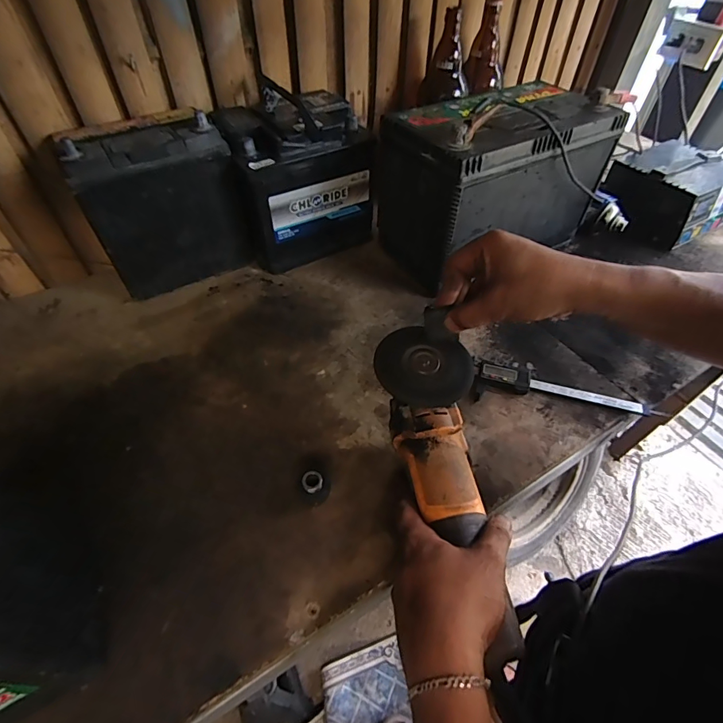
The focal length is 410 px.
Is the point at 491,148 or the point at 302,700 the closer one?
the point at 491,148

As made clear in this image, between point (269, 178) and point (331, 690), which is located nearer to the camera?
point (269, 178)

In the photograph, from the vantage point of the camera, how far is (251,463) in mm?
436

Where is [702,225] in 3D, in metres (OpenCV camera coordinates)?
(0.584, -0.233, 0.695)

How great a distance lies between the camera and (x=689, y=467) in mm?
1282

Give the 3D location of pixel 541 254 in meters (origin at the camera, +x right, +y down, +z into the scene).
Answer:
(0.148, -0.088, 0.334)

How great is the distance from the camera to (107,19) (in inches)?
19.36

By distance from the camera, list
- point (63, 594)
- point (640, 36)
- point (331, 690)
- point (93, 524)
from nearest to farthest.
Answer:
point (63, 594), point (93, 524), point (640, 36), point (331, 690)

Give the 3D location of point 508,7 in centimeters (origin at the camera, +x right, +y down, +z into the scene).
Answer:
(27.1, -65.6, 75.1)

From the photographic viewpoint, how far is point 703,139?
138.1 centimetres

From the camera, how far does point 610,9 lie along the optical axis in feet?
2.85

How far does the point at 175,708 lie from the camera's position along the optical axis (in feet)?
1.00

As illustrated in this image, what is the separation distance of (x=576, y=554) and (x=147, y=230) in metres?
1.42

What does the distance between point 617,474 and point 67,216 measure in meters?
1.59

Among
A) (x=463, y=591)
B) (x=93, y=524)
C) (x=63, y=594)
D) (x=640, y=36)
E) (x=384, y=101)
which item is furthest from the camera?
(x=640, y=36)

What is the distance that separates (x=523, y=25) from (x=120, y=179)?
79.8 centimetres

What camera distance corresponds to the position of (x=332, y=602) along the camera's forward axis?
1.148 ft

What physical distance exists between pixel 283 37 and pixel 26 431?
625mm

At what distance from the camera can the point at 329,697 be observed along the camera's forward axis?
3.363ft

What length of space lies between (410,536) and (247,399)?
25.8 centimetres

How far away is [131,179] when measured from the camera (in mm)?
497

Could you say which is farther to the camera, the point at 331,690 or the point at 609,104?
the point at 331,690

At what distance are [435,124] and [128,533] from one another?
573 mm
